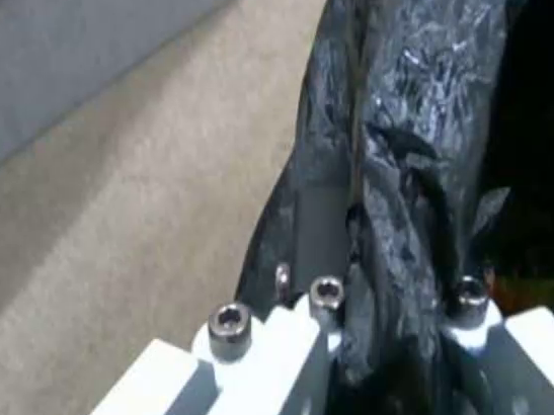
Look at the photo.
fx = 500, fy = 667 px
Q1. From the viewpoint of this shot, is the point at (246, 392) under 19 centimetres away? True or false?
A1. True.

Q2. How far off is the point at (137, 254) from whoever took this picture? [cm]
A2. 51.2 centimetres.

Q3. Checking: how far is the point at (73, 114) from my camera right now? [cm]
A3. 58.6 centimetres.

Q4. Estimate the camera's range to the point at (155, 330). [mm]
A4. 477 millimetres.

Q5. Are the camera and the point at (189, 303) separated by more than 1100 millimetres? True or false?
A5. False.

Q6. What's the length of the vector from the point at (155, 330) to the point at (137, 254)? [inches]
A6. 2.7 inches.

